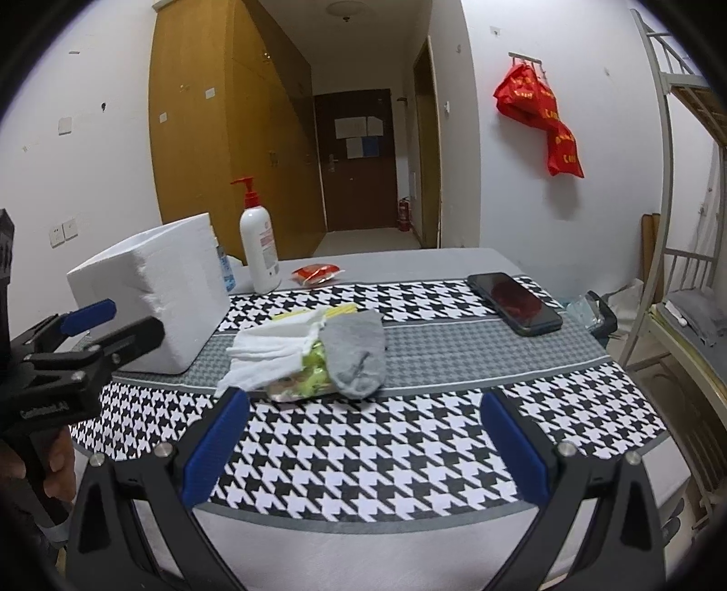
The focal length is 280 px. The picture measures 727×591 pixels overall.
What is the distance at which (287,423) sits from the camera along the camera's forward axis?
0.719ft

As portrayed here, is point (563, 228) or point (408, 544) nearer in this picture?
point (408, 544)

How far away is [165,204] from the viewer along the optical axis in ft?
4.303

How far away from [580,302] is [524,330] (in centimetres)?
146.9

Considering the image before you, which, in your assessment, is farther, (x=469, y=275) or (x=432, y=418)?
(x=469, y=275)

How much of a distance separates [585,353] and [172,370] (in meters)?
0.494

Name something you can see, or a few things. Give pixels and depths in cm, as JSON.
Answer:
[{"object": "houndstooth tablecloth", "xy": [364, 459], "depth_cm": 18.5}, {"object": "crinkly green packet", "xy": [305, 380], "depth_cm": 23.5}, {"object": "limp gray sock", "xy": [357, 350], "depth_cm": 25.6}]

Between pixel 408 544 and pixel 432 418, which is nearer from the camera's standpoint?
pixel 408 544

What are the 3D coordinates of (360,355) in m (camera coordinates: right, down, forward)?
(-0.003, 0.042, 0.251)

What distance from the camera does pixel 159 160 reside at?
116.5cm

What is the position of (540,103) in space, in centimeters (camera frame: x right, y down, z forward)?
(80.4, -93.6, 80.5)

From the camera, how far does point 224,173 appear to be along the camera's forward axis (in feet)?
4.089

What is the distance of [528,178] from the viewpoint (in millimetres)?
1108

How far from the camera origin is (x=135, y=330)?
110 millimetres

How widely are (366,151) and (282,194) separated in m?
1.881

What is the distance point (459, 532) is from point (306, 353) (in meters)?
0.186

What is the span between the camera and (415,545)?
0.122 m

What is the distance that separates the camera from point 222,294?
1.288ft
